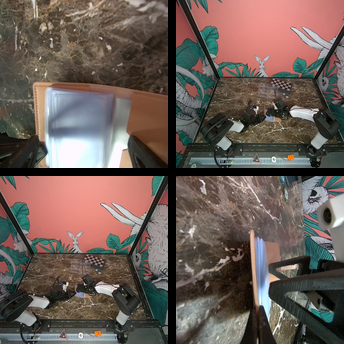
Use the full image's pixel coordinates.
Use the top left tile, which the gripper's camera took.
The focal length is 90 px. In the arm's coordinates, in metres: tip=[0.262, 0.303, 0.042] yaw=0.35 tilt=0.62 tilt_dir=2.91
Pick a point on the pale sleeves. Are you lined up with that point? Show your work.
Pale sleeves: at (77, 116)
Where the gripper would land if lowered straight down: (85, 136)
Error right in the picture ≈ -0.007 m
Error up in the picture ≈ 0.021 m
Picture right, in the arm's axes = (cos(yaw), sin(yaw)) = (cos(0.35), sin(0.35)) = (0.939, 0.343)
Picture up, in the arm's axes = (-sin(yaw), cos(yaw)) = (-0.343, 0.939)
Move = error right × picture right + error up × picture up = -0.007 × (0.939, 0.343) + 0.021 × (-0.343, 0.939) = (-0.014, 0.017) m
Target = tip + move = (0.262, 0.303) + (-0.014, 0.017) = (0.248, 0.320) m
Length of the move = √((-0.014)² + 0.017²) = 0.022 m
Lined up (within 0.02 m)? 0.022 ≥ 0.02, so no
